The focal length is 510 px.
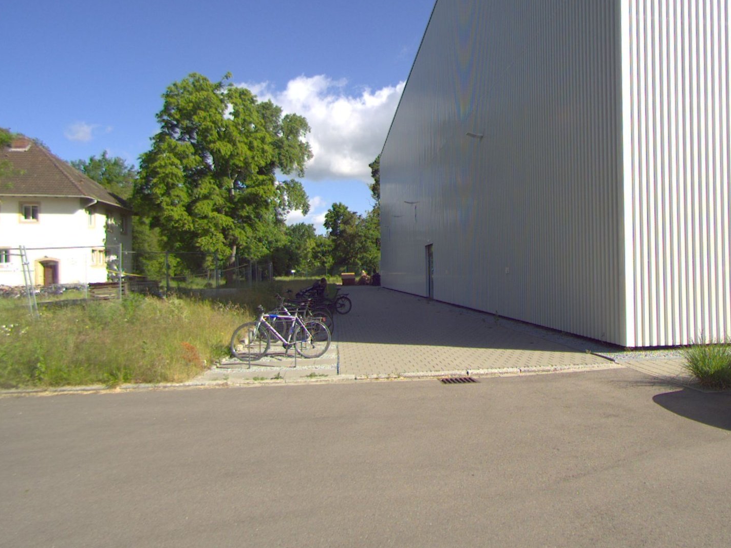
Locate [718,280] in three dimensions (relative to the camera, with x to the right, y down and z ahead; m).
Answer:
(6.51, 0.11, 8.69)

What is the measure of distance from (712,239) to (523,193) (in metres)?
5.24

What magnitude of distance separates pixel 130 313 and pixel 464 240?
491 inches

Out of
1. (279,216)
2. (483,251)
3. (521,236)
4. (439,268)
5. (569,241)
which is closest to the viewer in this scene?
(569,241)

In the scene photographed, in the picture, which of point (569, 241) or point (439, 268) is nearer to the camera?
point (569, 241)

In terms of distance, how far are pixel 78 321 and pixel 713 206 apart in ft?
37.8

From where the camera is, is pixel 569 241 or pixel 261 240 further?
pixel 261 240

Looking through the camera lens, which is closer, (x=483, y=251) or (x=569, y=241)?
(x=569, y=241)

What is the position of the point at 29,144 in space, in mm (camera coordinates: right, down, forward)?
(-28114, -10498, 45714)

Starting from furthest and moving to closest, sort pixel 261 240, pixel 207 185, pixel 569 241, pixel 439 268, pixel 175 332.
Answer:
pixel 261 240
pixel 207 185
pixel 439 268
pixel 569 241
pixel 175 332

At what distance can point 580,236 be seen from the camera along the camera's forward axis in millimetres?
10007

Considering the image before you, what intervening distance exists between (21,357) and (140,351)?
4.81ft

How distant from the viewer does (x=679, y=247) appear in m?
8.65

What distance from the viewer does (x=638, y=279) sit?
8583mm

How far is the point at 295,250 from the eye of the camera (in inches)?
2494

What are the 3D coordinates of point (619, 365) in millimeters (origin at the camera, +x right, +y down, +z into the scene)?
(3918, 1361, 7443)

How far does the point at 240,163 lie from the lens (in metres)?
45.8

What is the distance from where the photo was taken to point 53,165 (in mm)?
43313

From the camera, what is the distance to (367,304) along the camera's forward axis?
2336 centimetres

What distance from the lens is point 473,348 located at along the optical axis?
935 centimetres

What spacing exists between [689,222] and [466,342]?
15.6 ft

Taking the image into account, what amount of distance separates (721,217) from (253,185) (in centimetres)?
3923

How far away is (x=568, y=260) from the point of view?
10594mm
